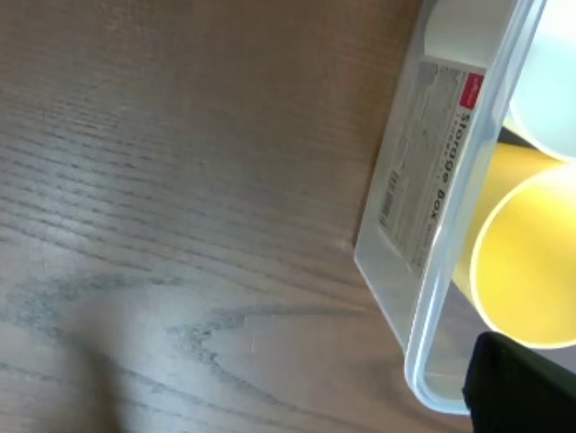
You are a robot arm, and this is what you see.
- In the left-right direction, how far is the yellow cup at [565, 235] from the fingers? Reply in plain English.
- From here, 6.1 inches to the right.
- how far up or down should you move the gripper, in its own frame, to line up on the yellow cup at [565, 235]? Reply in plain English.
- Move the gripper 2.1 inches down.
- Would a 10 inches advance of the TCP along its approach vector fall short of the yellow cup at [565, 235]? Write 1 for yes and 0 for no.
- 0
